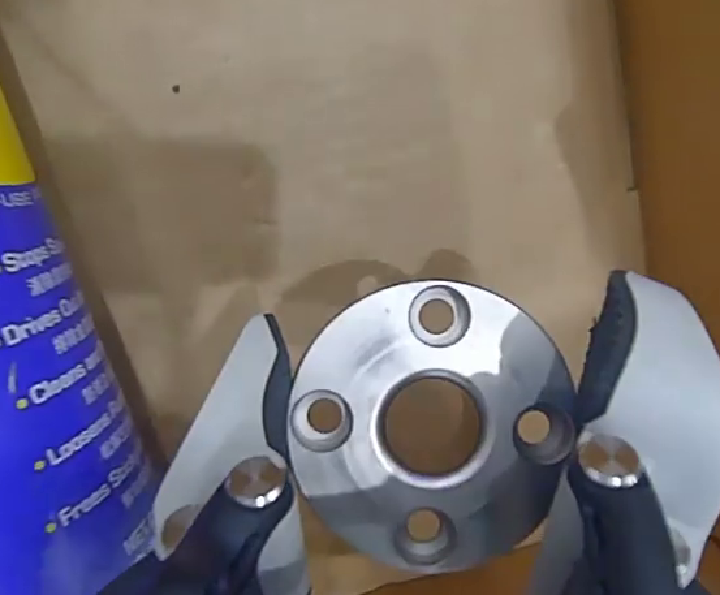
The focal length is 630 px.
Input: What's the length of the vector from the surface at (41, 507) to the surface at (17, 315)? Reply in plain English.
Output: 3.9 centimetres
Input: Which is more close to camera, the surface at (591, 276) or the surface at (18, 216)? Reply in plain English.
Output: The surface at (18, 216), I think.
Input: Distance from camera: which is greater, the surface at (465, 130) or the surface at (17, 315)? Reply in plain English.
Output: The surface at (465, 130) is the more distant one.
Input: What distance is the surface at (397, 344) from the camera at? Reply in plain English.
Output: Depth: 11.2 centimetres.
